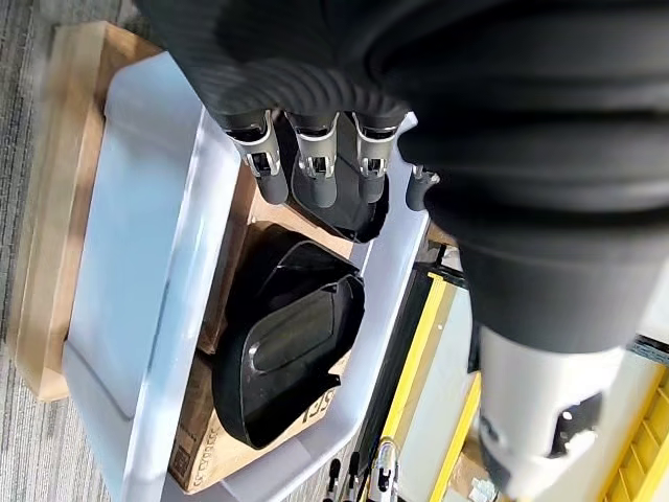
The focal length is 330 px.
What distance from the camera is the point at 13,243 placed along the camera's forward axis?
47.5cm

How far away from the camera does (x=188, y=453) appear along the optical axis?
0.342m

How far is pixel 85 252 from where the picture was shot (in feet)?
1.333

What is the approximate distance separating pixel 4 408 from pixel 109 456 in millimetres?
377

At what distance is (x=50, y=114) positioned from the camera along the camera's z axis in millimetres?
428

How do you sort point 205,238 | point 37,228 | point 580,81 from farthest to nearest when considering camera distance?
point 37,228, point 205,238, point 580,81

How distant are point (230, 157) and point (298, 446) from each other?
420mm

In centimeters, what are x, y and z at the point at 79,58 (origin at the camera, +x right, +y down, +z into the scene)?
(-31.3, -25.4, 38.9)

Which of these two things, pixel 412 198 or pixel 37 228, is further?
pixel 37 228

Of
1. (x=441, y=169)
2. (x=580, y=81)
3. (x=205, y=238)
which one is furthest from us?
(x=205, y=238)

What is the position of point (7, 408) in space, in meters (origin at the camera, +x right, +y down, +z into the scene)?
(-0.545, 0.227, 0.527)

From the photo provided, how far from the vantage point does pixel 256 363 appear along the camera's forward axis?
1.126ft

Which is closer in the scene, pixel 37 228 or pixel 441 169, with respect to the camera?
pixel 441 169

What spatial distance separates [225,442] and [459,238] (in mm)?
389

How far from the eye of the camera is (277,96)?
9.0 cm

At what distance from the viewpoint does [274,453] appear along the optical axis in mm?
448

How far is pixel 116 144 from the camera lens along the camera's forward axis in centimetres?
36.7

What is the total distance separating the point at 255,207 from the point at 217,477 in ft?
1.000

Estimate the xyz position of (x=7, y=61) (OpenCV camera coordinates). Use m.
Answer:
(-0.432, -0.270, 0.412)

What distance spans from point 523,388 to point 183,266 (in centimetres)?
21.3

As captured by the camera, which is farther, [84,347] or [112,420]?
[84,347]

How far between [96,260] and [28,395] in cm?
36.8

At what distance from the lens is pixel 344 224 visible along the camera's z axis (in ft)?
1.611
